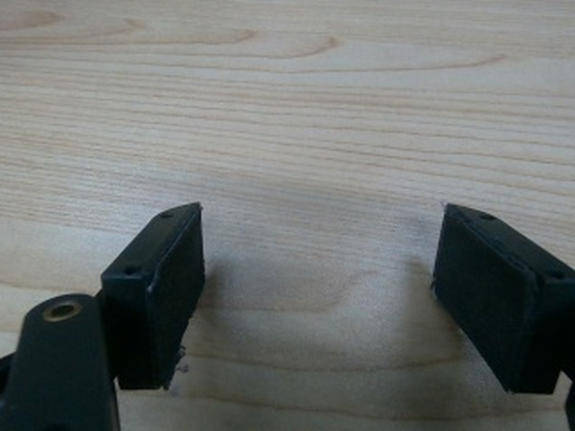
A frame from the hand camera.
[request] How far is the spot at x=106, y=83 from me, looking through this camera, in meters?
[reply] The spot at x=106, y=83 sits about 0.145 m away.
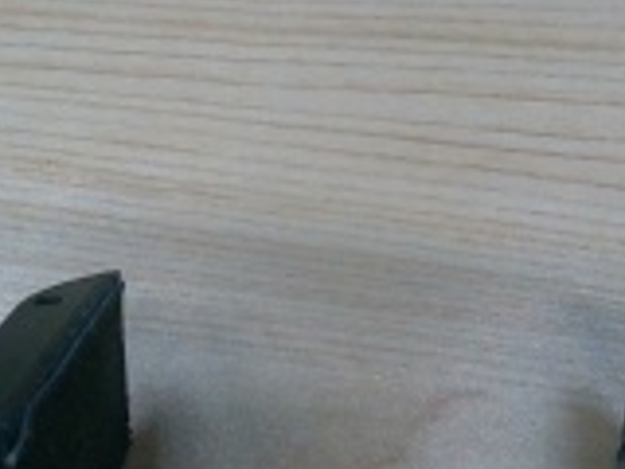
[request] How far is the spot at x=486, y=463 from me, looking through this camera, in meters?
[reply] The spot at x=486, y=463 sits about 0.104 m away.
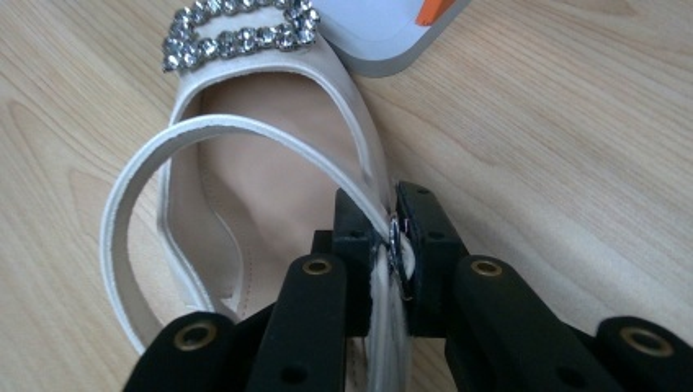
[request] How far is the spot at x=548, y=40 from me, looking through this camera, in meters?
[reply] The spot at x=548, y=40 sits about 0.159 m away.
